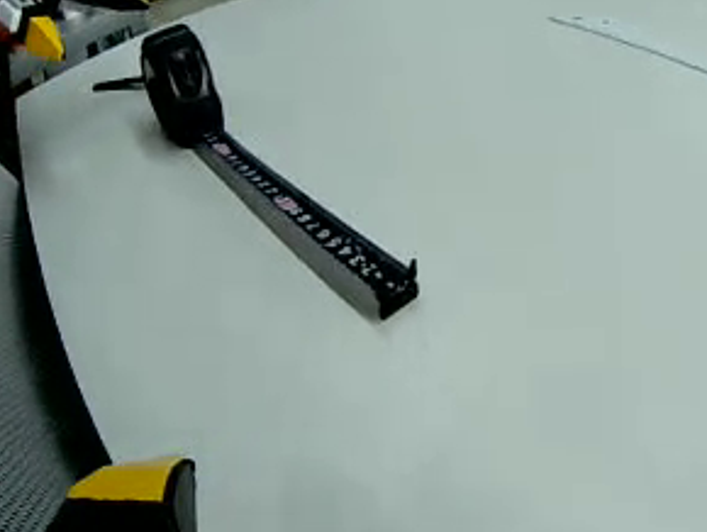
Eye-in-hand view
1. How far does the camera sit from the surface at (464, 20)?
Roughly 0.553 meters.
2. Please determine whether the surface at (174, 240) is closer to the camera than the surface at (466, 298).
No.
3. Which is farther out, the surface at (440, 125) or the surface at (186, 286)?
The surface at (440, 125).
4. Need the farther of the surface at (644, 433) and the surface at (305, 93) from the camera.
The surface at (305, 93).
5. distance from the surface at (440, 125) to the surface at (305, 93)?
Roughly 0.134 meters.
